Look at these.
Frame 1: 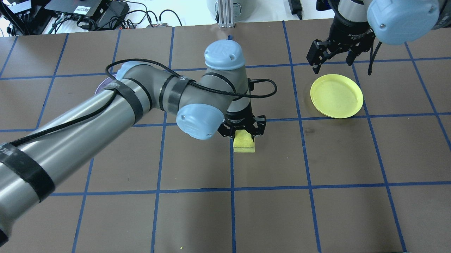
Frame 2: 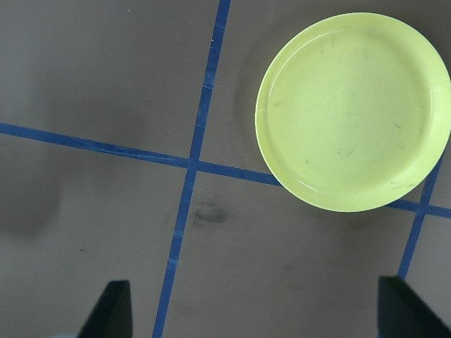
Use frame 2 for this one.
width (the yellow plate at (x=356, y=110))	0.187 m
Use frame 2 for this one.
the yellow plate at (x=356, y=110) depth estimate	0.388 m
